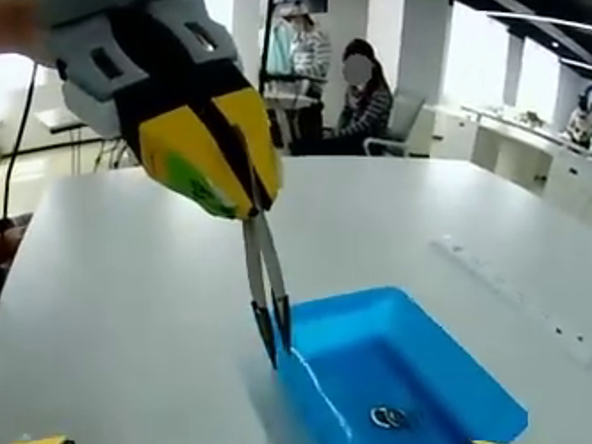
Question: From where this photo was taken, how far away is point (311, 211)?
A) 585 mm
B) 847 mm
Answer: A) 585 mm

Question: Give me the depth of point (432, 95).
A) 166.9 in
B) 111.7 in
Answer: A) 166.9 in

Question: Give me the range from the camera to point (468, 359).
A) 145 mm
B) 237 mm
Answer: B) 237 mm

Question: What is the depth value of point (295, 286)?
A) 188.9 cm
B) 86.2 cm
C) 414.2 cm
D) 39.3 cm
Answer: D) 39.3 cm

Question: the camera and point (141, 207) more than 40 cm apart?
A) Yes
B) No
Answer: A) Yes

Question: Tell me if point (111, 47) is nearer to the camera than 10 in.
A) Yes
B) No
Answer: A) Yes

